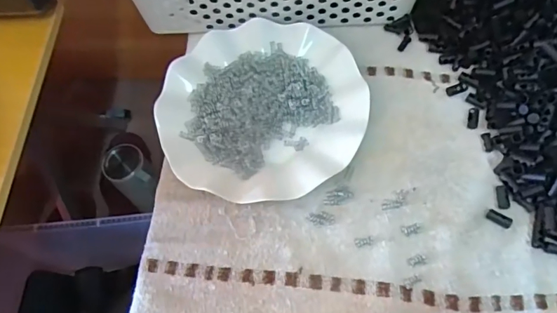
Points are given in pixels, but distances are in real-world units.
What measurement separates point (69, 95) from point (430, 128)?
2.528ft

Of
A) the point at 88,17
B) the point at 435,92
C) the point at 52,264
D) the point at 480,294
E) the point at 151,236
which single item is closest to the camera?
the point at 480,294

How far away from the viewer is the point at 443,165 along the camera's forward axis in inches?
15.21

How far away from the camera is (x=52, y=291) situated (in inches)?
23.68

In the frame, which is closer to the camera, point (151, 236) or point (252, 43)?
point (151, 236)

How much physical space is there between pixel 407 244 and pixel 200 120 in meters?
0.20

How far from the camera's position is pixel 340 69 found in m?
0.41

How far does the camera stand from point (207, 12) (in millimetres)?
436

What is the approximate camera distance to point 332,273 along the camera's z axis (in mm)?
350

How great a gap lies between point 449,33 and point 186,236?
0.30 meters

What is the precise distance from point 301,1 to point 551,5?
0.713ft

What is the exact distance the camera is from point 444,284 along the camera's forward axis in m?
0.34

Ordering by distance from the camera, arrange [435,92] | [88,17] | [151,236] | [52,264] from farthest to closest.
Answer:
[88,17], [52,264], [435,92], [151,236]

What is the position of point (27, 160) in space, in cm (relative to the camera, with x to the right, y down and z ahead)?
(-38.6, 0.6, 68.9)

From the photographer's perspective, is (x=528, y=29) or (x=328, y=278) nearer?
(x=328, y=278)

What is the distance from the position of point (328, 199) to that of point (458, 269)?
113 mm

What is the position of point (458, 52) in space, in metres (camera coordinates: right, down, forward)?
(0.169, -0.097, 0.421)

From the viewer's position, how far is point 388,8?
430 millimetres

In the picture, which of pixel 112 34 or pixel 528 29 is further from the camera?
pixel 112 34

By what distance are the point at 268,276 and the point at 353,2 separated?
0.856 ft

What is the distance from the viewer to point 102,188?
0.91m

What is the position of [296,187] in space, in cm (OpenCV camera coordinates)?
(1.5, 2.5, 36.6)

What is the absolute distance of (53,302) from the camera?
599mm
